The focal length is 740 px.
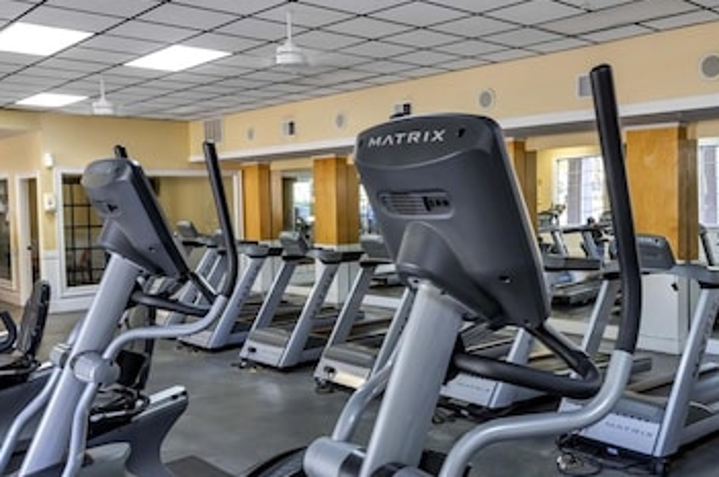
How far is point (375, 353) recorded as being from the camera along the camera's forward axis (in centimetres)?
566

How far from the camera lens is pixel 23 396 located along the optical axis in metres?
4.43

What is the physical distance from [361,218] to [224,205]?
7.56m

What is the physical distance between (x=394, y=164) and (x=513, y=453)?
3.34 m

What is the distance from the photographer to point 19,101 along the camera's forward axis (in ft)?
31.2

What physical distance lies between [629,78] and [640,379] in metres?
2.59

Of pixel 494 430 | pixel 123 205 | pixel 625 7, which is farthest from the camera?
pixel 625 7

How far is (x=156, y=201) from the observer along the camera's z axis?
87.6 inches

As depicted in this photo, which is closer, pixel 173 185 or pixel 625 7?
pixel 625 7

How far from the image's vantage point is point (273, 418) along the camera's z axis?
5.06 m

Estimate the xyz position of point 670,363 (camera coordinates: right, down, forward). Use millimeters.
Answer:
(2599, 1046, 5951)

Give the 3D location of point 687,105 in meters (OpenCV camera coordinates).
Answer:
(2.62, -1.07, 5.67)

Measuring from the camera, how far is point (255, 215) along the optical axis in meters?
11.2

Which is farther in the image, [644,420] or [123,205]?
[644,420]

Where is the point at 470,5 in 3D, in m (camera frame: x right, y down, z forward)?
(0.77, -1.62, 5.09)

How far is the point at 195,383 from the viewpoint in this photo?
618 centimetres

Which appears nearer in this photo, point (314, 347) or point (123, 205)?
point (123, 205)

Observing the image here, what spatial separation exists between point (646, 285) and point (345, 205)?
14.2 feet

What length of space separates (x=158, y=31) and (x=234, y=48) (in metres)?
0.73

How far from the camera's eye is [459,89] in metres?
7.53

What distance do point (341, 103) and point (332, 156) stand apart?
861 mm

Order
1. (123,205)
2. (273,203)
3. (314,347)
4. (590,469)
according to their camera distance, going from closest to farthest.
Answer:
(123,205), (590,469), (314,347), (273,203)

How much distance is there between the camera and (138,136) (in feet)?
36.4
